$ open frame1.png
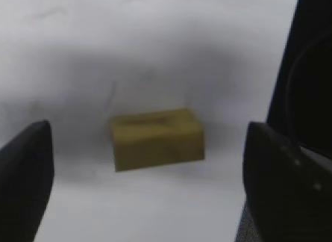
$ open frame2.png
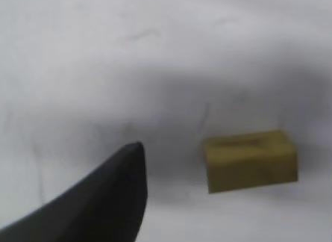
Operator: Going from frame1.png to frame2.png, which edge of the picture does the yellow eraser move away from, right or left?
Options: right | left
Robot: left
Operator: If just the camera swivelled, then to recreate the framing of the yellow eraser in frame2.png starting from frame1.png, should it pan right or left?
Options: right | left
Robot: left
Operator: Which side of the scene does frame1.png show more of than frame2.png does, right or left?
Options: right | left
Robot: right
